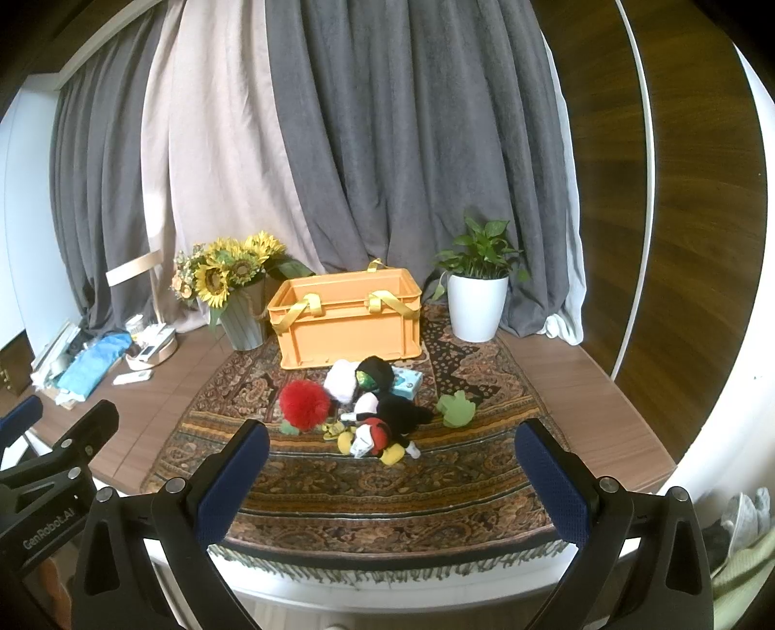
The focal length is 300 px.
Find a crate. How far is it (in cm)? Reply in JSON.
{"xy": [347, 325], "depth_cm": 56.4}
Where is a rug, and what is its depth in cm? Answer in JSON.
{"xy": [388, 504], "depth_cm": 32.1}
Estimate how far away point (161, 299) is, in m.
0.735
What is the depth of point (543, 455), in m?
0.080
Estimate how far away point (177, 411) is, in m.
0.468
